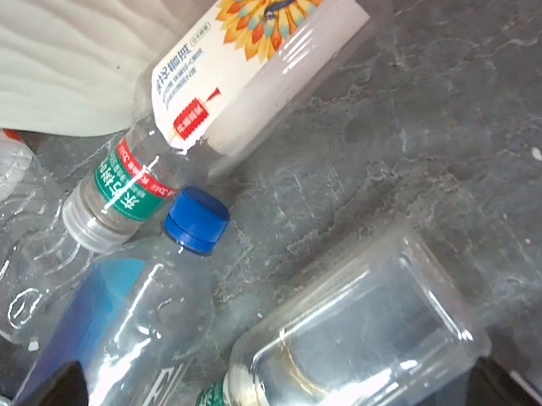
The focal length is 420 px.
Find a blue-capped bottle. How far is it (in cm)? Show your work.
Position in the image: (135, 319)
Opposite edges: (63, 314), (179, 380)
Apparent span = sqrt((179 - 63)^2 + (380 - 314)^2) = 133 px
True span ≈ 6.6 cm
Depth = focal length * true span / apparent span = 420 * 6.6 / 133 = 20.8 cm
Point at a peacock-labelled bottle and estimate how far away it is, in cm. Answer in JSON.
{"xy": [305, 4], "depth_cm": 18.4}
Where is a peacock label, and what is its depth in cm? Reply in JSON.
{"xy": [264, 9], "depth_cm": 18.9}
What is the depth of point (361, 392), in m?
0.165
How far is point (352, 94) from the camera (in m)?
0.239
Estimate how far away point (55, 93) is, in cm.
20.3
